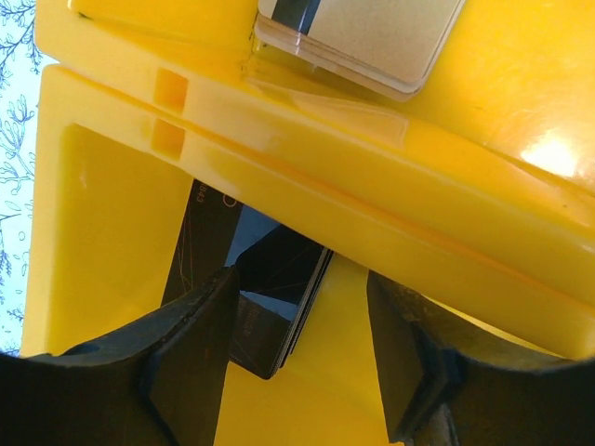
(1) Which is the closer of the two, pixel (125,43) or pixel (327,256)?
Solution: pixel (125,43)
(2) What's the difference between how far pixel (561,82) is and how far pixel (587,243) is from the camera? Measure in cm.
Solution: 3.7 centimetres
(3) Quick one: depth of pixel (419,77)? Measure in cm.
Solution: 11.1 centimetres
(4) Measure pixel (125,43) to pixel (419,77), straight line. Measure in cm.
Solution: 7.6 centimetres
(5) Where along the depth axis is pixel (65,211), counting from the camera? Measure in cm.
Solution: 10.0 centimetres
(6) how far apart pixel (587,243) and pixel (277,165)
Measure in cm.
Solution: 6.5 centimetres
